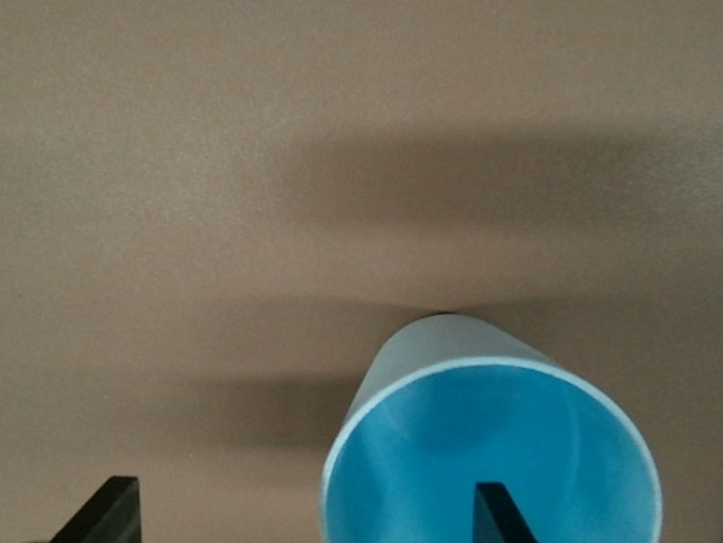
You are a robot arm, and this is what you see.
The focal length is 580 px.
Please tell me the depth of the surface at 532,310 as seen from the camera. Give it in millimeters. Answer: 204 mm
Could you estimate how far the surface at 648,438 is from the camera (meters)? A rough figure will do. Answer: 0.21 m
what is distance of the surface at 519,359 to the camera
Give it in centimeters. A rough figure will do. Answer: 13 cm
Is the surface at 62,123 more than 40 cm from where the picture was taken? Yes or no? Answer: no
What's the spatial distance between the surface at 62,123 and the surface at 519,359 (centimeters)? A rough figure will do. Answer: 17 cm
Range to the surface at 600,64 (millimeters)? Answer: 191 mm
